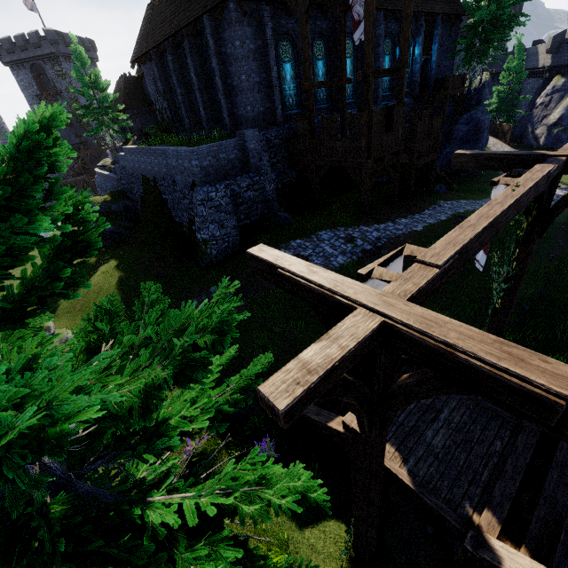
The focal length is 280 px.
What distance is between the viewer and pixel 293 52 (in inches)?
695

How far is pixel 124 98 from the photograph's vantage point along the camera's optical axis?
32.0 meters

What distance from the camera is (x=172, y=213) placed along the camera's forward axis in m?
20.3

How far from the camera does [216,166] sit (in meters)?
15.9

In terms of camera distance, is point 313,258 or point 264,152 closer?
point 313,258

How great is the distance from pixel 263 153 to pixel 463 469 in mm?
17107

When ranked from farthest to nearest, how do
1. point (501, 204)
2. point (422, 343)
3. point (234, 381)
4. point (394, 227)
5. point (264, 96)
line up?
point (264, 96) > point (394, 227) > point (234, 381) > point (501, 204) > point (422, 343)

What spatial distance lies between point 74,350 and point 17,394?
3.27 metres

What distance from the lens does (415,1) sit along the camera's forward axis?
2289 cm

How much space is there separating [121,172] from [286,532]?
101 ft

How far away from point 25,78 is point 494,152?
72.8m

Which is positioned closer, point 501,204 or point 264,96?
point 501,204

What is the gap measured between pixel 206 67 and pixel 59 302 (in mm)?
17910

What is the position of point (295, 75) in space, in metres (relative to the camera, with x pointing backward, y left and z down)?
(-18.30, -0.77, -13.41)

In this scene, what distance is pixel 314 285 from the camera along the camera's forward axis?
108 inches

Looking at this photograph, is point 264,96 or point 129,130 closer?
point 264,96

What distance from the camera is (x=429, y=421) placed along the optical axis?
6.86 metres

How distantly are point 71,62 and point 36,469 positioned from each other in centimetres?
6988

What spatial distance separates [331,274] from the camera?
2.79m

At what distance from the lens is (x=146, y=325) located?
162 inches

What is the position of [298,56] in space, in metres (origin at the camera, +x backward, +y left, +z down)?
(-17.75, -0.92, -14.23)

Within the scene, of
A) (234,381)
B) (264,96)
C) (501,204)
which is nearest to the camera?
(501,204)

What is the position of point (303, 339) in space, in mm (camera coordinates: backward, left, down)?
(-10516, -707, 2054)
